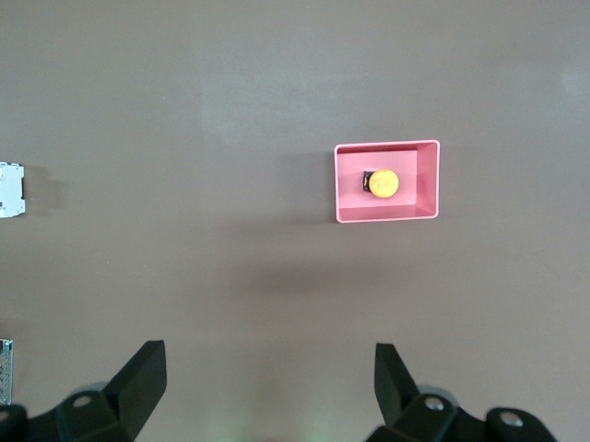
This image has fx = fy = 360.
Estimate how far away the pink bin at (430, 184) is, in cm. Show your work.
Actual size ≈ 15.2 cm
Edges: (335, 184), (438, 179)
Apparent size = sqrt((438 - 335)^2 + (184 - 179)^2) = 103 px
Depth = focal length * actual size / apparent size = 360 * 15.2 / 103 = 53.1 cm
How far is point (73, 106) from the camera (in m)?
0.535
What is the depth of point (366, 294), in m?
0.596
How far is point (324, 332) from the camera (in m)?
0.608
